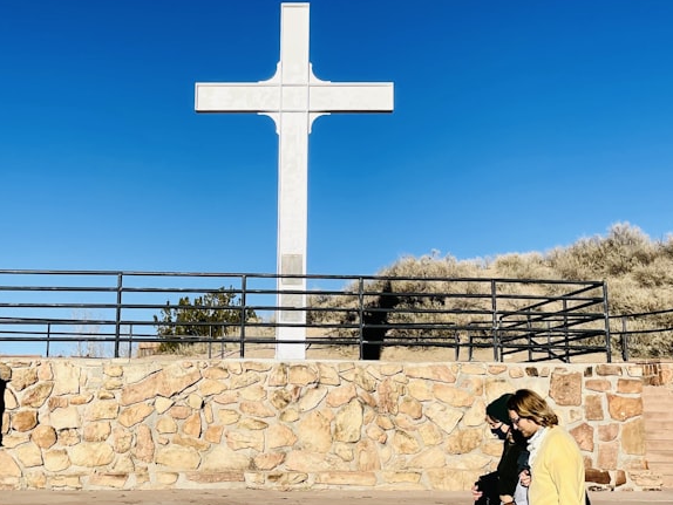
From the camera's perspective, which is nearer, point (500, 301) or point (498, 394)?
point (498, 394)

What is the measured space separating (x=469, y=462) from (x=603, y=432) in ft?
5.40

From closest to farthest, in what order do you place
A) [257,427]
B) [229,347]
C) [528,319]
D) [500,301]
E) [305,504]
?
[305,504] → [257,427] → [528,319] → [229,347] → [500,301]

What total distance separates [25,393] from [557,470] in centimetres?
651

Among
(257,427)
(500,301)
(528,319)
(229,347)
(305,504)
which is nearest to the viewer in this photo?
(305,504)

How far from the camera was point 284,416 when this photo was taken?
375 inches

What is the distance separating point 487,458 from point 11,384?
5628mm

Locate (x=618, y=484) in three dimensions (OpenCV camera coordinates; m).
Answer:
(3.30, 2.73, 9.87)

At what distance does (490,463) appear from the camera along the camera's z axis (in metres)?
9.87

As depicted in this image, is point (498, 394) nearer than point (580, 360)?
Yes

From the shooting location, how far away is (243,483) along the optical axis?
9245 millimetres

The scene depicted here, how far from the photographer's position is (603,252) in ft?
106

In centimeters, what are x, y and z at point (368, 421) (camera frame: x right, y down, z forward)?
(37, 199, 967)

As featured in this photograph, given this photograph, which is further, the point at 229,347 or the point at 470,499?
the point at 229,347

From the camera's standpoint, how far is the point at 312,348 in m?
20.6

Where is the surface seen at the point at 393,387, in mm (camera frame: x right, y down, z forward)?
(667, 1610, 9837)

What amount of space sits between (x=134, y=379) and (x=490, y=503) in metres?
4.93

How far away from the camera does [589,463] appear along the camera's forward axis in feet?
32.5

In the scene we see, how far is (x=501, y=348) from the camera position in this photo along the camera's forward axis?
10.6 metres

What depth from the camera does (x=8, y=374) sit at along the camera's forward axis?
9175 millimetres

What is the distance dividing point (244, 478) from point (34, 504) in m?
2.48

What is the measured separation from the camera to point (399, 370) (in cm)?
988

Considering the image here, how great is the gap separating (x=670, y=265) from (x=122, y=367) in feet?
83.4
